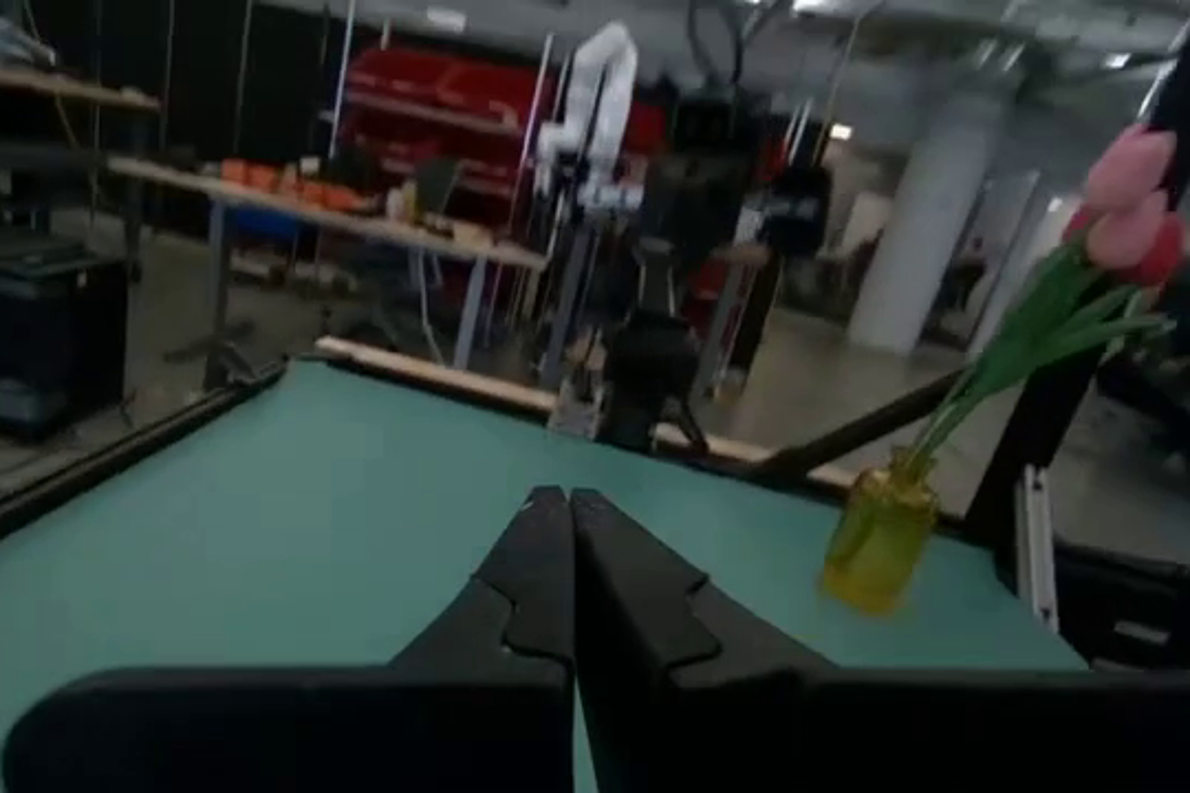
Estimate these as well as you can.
camera-to-yellow vase distance ... 54.1 cm
